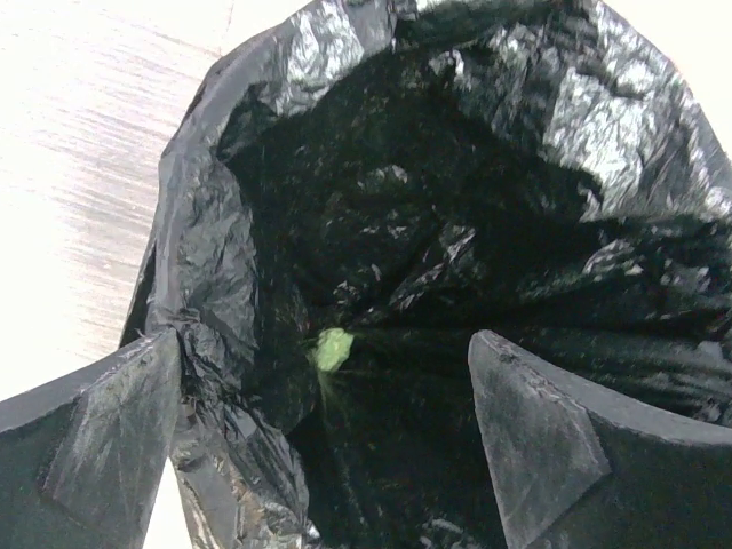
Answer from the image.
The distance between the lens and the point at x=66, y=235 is 13.9 inches.
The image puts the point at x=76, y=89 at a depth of 14.1 inches.
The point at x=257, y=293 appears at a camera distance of 6.1 inches.
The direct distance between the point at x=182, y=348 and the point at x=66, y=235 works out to 11.1 inches.
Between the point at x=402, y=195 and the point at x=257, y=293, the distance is 7.4 inches.
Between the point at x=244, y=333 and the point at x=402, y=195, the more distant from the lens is the point at x=402, y=195.
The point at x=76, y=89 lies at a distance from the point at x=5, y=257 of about 5.4 inches.
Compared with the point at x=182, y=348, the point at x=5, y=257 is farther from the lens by 8.0 inches.
